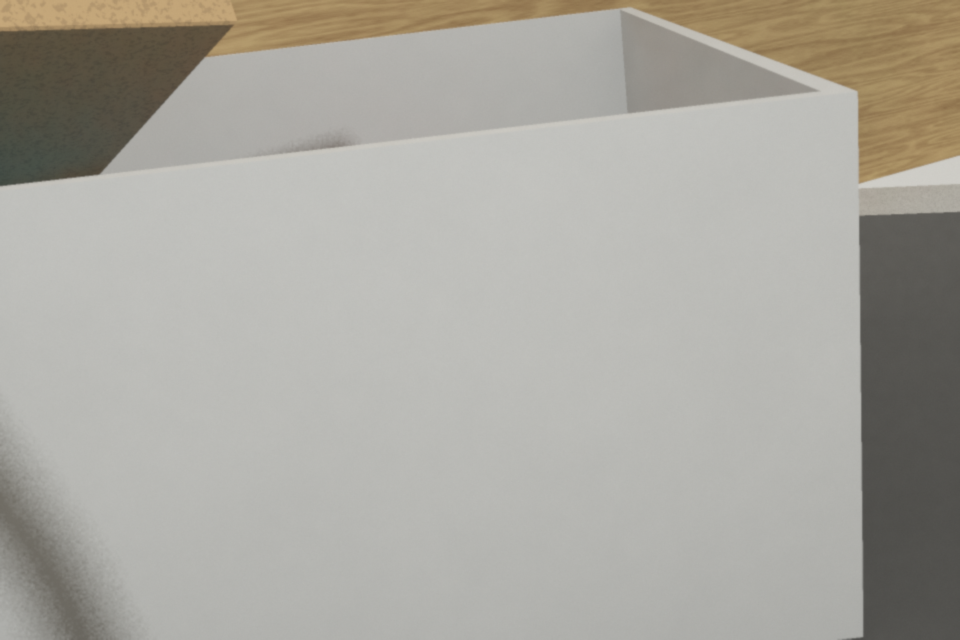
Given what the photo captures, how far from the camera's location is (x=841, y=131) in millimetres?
220

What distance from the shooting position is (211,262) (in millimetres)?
225

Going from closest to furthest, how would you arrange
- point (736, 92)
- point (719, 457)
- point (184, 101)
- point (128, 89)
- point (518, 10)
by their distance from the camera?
point (719, 457) < point (736, 92) < point (128, 89) < point (184, 101) < point (518, 10)

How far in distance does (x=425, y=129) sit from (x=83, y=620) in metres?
0.31

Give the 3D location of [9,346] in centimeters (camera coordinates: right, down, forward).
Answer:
(-9.4, 0.5, 23.0)

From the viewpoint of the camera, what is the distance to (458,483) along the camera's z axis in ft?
0.79

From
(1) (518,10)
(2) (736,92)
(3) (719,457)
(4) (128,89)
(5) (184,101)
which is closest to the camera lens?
(3) (719,457)

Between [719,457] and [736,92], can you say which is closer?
[719,457]

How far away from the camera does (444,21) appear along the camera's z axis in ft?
11.50

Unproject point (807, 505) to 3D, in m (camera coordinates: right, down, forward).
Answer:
(0.069, 0.039, 0.244)

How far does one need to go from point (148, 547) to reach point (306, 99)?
300 mm

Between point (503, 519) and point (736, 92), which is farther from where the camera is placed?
point (736, 92)

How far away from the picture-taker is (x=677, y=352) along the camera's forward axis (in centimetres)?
23.3

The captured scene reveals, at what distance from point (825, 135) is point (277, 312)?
112mm

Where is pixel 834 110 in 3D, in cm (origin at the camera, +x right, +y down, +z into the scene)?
(6.7, -4.0, 21.8)

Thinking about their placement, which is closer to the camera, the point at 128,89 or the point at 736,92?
the point at 736,92

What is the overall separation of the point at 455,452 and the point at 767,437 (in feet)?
0.21

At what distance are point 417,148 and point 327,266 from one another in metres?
0.03

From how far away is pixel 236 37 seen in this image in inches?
125.68

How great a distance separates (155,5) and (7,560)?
0.534 ft

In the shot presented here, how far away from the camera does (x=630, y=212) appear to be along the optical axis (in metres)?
0.22

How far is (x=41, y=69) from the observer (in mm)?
328

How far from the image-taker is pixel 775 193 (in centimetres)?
22.3
